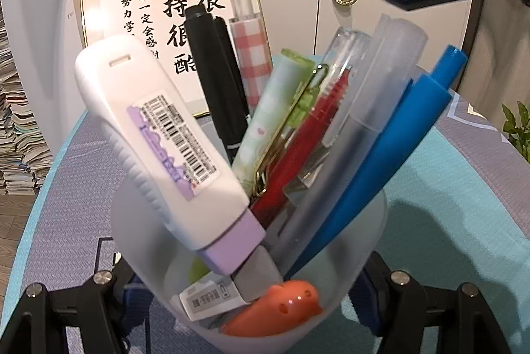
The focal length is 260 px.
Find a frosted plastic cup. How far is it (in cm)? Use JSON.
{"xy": [255, 349], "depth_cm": 5.8}
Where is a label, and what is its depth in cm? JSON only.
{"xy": [207, 298], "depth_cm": 7.7}
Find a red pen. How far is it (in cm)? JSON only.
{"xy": [308, 143], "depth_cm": 6.5}
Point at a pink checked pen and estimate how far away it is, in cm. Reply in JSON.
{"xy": [251, 58], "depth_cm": 7.5}
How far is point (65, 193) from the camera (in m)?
0.179
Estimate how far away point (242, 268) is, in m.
0.073
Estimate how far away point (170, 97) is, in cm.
6.9
